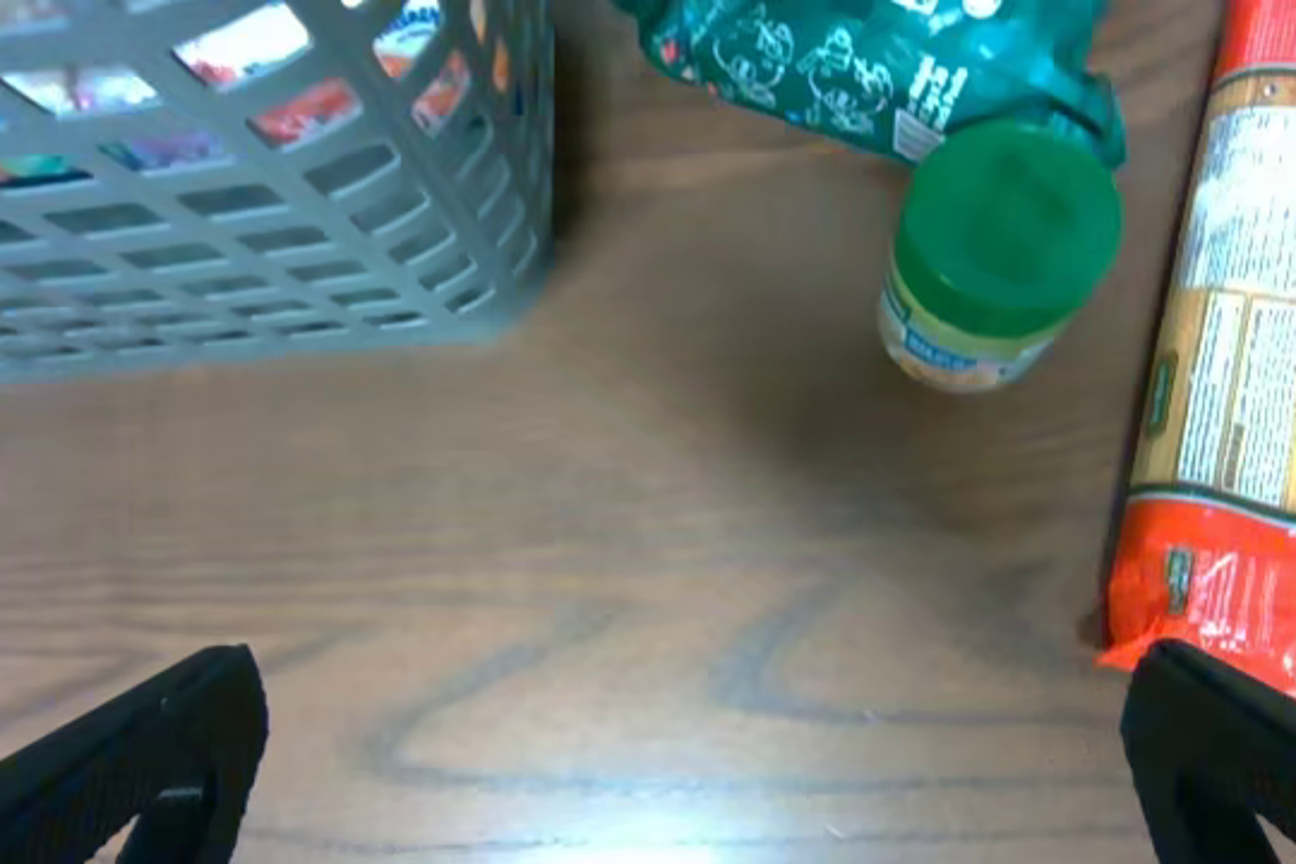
Drag the green-lidded jar horizontally toward the nearest side edge of the frame. Which of its sides is at the back, left or right?
Left.
Pulling the green-lidded jar toward the side edge of the photo it's farthest from: right or left?
Left.
